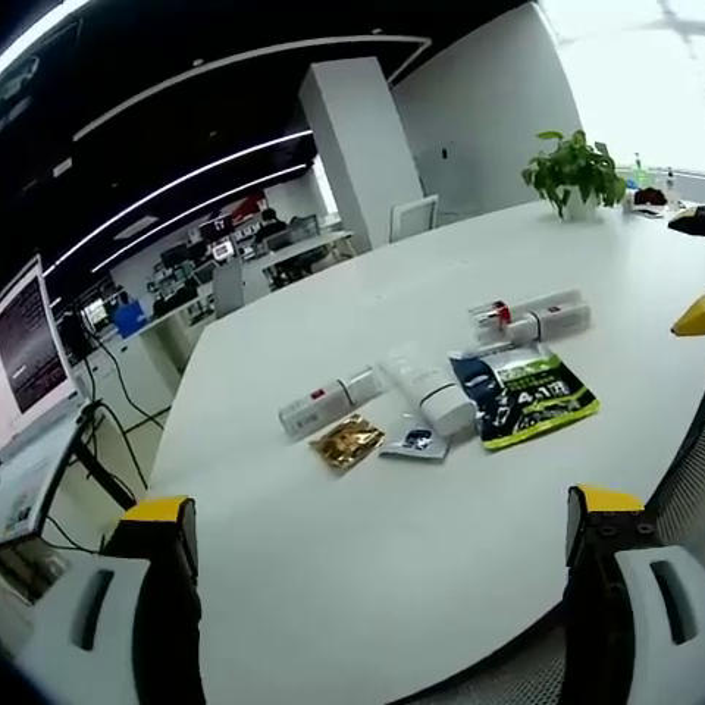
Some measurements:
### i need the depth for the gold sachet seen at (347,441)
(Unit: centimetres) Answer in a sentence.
The gold sachet seen at (347,441) is at a depth of 30.0 centimetres.

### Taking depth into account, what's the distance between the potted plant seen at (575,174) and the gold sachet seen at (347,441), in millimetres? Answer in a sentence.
The distance from the potted plant seen at (575,174) to the gold sachet seen at (347,441) is 1018 millimetres.

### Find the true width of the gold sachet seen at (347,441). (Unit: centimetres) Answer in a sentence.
The gold sachet seen at (347,441) has a width of 6.3 centimetres.

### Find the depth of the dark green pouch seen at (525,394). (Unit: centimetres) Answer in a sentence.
The z-distance from the camera to the dark green pouch seen at (525,394) is 27.5 centimetres.

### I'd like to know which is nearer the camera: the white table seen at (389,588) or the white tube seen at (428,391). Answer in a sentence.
Comparing how far the white table seen at (389,588) and the white tube seen at (428,391) are from the camera, the nearer is the white table.

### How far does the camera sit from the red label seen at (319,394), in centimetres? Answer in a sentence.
The red label seen at (319,394) has a depth from the camera of 34.2 centimetres.

